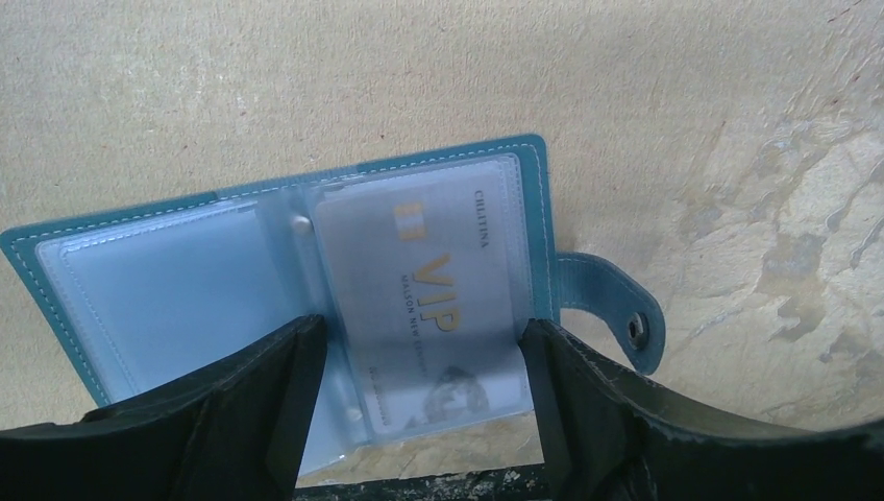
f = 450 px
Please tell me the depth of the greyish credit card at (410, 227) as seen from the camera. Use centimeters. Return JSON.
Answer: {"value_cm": 13.6}
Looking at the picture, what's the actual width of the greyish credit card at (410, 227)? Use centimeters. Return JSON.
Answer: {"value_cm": 5.5}
